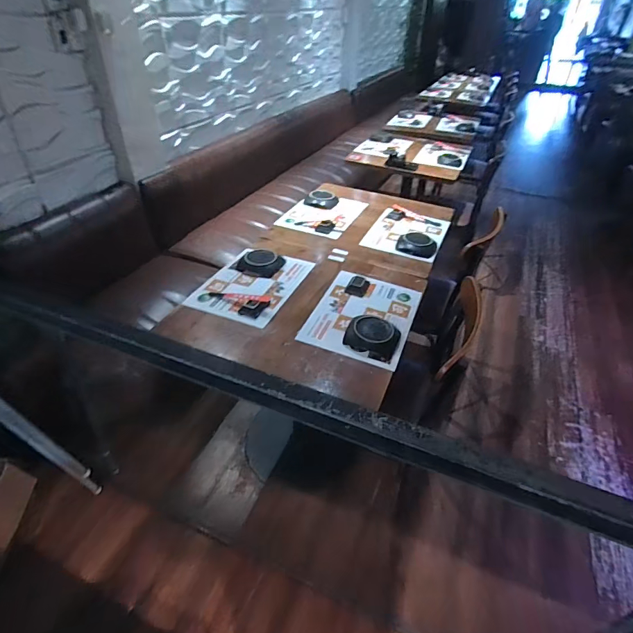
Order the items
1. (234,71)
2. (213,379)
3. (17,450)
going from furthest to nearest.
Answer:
(234,71) → (17,450) → (213,379)

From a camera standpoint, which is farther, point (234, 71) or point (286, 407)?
point (234, 71)

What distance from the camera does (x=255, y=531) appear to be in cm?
141.1

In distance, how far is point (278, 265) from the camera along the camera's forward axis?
141.6 centimetres

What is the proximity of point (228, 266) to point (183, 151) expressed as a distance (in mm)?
1107

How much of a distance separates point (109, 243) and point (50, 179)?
33.0cm

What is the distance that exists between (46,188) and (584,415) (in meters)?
2.54

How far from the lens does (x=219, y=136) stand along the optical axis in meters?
2.40

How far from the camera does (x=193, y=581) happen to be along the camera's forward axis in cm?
129.6

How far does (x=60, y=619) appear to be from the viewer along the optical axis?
1.15m

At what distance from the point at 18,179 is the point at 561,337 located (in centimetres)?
271.0

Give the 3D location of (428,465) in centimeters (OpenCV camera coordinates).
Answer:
(20.0, 26.6, 70.5)

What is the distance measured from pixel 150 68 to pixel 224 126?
2.145ft

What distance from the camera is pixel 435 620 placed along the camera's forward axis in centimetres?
124.6

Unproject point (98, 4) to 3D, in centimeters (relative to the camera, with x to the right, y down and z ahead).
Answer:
(-82.2, -117.5, 148.3)

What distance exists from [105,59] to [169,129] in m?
0.47

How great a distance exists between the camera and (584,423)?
1774 mm

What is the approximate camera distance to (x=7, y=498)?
1300 mm

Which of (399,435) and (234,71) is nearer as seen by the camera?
(399,435)

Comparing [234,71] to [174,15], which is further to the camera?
[234,71]

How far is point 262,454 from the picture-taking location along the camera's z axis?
63.92 inches

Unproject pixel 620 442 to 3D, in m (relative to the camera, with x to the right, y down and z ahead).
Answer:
(1.350, 0.559, 1.747)

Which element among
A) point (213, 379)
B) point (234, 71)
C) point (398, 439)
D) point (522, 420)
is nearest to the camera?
point (398, 439)
